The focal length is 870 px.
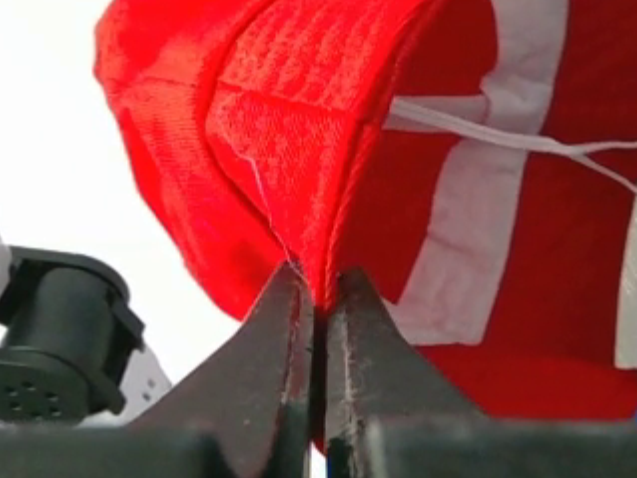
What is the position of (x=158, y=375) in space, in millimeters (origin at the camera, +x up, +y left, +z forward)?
(-90, 107, 590)

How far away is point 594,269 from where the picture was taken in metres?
0.230

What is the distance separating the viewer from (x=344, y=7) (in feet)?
0.420

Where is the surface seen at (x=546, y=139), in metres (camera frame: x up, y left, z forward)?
(0.026, -0.058, 0.217)

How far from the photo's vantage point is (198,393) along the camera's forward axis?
0.089 metres

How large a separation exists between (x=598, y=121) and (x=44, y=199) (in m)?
0.745

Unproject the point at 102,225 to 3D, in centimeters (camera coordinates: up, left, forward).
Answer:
(1.6, 22.1, 89.5)

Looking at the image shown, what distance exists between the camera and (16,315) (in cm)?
51.9

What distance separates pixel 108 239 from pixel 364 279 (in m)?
0.806

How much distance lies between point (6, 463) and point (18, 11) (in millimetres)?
833

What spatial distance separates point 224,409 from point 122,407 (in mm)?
475

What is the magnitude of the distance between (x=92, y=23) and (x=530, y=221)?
0.662 metres

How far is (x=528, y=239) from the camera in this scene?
0.731ft

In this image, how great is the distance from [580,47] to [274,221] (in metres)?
0.113

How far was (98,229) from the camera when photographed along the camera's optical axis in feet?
2.945

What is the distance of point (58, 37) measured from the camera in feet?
2.638

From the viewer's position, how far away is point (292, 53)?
13.4 cm

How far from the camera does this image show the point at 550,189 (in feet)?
0.733
